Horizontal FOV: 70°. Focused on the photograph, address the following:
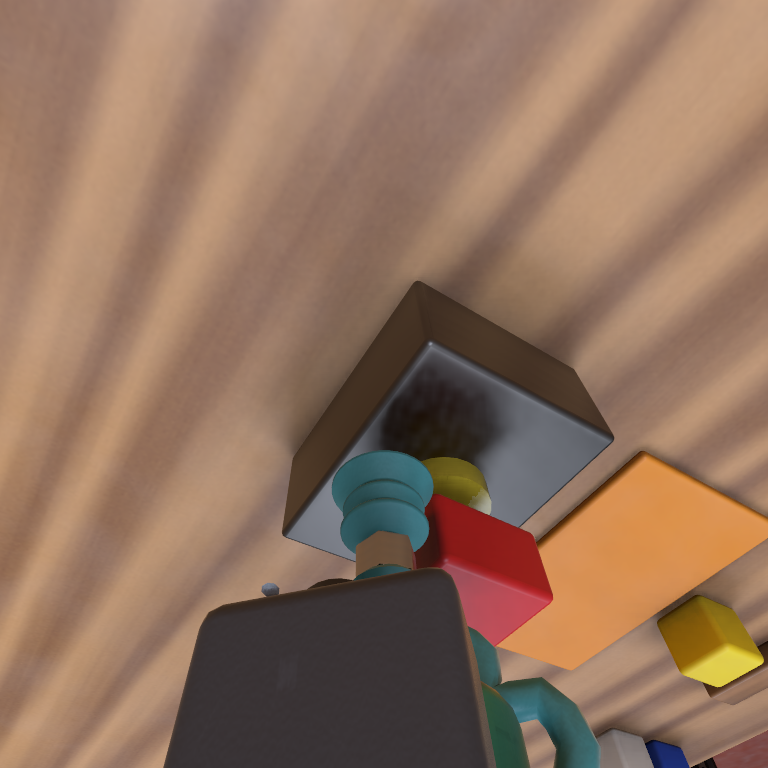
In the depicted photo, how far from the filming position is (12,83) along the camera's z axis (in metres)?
0.140

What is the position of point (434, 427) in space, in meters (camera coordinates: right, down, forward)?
(0.015, 0.013, 0.159)

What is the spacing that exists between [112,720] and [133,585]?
0.141 meters

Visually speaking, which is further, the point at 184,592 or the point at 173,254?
the point at 184,592

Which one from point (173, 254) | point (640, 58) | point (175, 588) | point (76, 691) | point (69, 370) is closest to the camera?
point (640, 58)

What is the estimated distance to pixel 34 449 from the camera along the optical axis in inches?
8.23

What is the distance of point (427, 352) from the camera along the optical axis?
144mm

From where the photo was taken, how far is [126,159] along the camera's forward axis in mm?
151

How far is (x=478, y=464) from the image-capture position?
0.168 metres

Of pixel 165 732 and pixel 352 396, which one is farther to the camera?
pixel 165 732

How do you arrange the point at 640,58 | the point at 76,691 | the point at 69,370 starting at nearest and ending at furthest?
the point at 640,58 < the point at 69,370 < the point at 76,691

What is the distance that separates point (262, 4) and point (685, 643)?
0.319m

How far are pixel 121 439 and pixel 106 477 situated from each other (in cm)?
2.3

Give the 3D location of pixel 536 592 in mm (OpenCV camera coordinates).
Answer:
(38, 52, 134)

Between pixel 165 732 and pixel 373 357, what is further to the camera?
pixel 165 732

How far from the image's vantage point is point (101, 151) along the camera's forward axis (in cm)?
15.0

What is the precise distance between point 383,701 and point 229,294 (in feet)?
0.478

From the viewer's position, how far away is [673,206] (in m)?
0.165

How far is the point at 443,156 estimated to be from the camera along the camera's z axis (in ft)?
0.505

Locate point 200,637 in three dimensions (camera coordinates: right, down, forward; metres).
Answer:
(-0.021, 0.030, 0.063)

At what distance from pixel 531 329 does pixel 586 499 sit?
91 mm

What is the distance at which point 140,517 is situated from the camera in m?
0.232

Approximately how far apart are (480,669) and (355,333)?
118 millimetres
